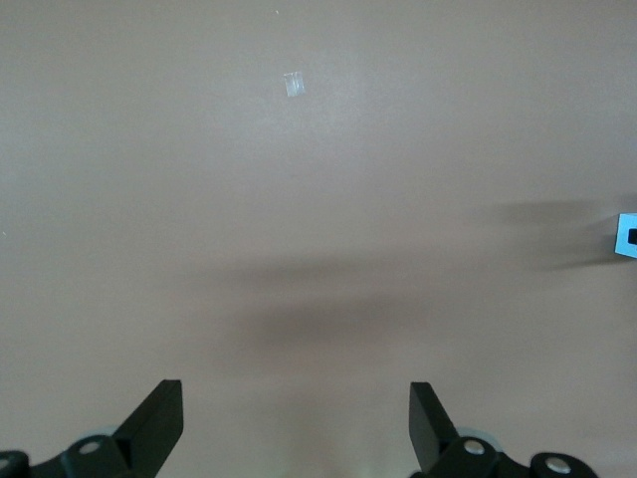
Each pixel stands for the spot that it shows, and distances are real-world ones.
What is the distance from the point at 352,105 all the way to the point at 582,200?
364 mm

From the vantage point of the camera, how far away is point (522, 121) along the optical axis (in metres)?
0.536

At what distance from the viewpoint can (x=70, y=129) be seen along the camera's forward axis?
53.6 cm

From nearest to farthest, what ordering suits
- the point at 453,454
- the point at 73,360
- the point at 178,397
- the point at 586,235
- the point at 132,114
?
the point at 453,454, the point at 178,397, the point at 132,114, the point at 586,235, the point at 73,360

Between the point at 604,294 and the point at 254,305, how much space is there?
0.541m

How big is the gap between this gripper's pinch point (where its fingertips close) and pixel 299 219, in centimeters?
41.2

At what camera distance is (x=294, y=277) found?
58.3 cm

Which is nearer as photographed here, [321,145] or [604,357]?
[321,145]

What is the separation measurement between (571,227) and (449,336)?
0.243 m

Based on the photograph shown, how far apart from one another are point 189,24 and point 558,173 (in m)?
0.553

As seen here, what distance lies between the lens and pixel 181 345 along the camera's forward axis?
606mm

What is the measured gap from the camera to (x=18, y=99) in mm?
527

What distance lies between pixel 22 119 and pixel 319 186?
42.5 centimetres

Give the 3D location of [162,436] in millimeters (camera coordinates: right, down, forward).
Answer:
(-55, 67, 133)

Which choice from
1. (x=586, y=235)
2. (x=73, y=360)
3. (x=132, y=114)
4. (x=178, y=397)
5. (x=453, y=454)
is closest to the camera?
(x=453, y=454)

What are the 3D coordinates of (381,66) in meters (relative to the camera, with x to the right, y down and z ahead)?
(0.081, -0.240, 0.521)

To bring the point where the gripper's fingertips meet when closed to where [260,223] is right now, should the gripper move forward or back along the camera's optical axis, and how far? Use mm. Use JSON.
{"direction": "forward", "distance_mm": 401}

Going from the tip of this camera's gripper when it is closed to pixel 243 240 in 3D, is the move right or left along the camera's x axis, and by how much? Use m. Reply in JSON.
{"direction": "left", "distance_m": 0.105}

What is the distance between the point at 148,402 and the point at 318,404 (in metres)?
0.539

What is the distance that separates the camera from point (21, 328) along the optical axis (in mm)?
599

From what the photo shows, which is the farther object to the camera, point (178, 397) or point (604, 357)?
point (604, 357)

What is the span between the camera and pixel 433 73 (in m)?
0.523

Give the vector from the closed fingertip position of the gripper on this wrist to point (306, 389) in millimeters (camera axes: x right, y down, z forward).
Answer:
(-15, 175, 458)

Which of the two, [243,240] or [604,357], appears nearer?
[243,240]

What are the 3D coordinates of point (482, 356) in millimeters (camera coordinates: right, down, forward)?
(256, 179, 611)

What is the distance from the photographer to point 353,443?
2.114 ft

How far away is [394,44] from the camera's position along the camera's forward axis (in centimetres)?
51.4
